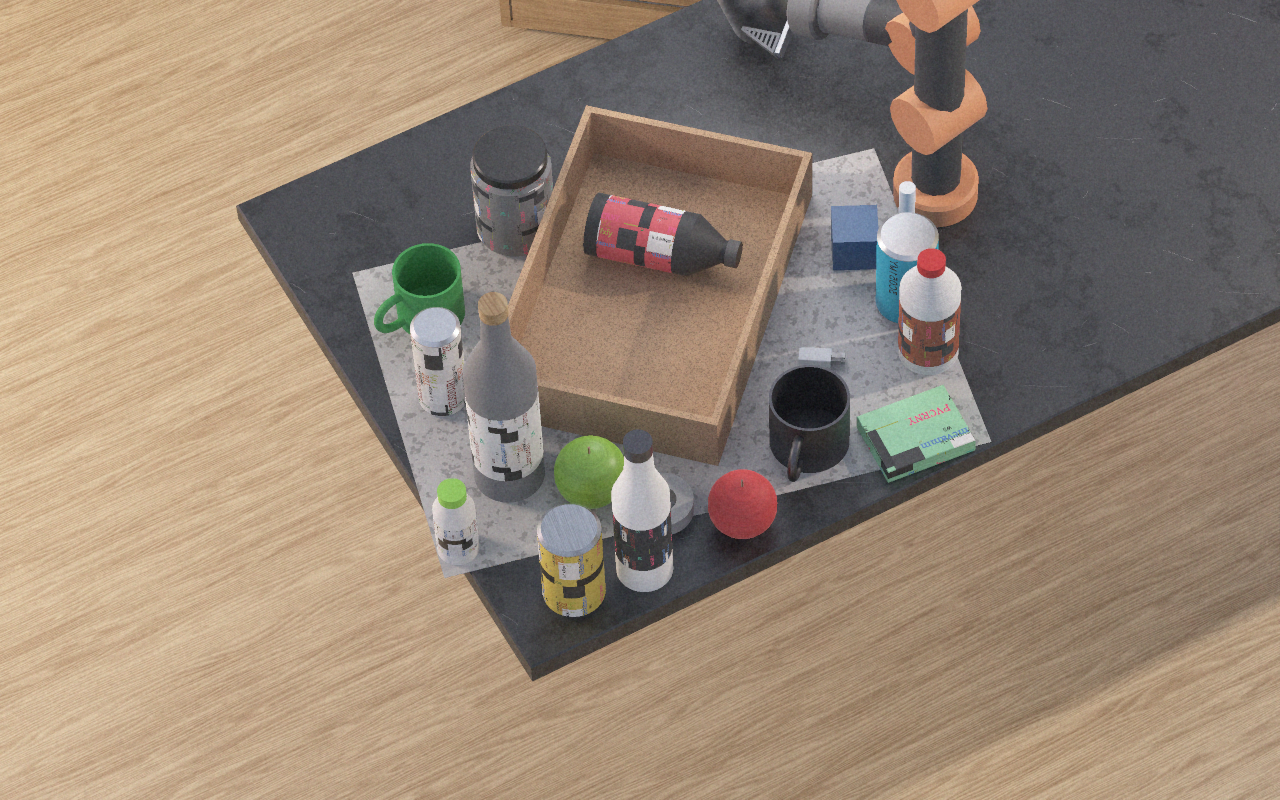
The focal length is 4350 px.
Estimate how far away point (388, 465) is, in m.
5.489
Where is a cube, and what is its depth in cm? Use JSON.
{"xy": [854, 237], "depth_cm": 474.0}
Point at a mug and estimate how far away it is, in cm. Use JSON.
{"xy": [423, 285], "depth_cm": 477.7}
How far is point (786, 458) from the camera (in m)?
4.614
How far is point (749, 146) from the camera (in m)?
4.789
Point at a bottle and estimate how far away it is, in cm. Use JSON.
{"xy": [455, 523], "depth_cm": 450.6}
